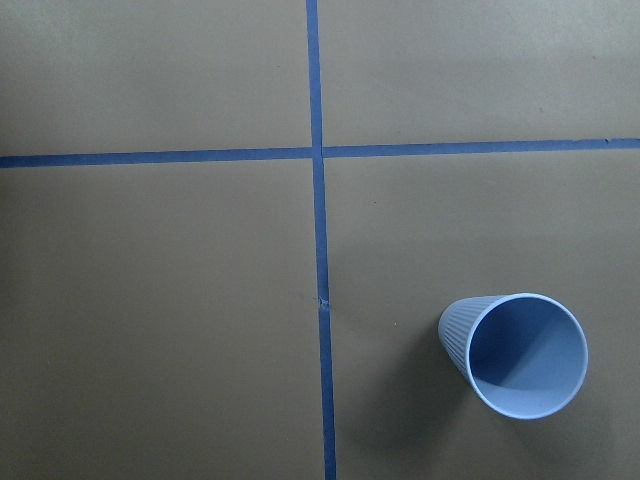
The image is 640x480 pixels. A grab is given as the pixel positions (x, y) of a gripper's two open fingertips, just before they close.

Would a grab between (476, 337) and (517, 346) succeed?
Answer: No

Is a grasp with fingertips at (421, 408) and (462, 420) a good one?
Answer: No

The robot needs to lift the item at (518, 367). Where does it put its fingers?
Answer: [[483, 287], [491, 413]]

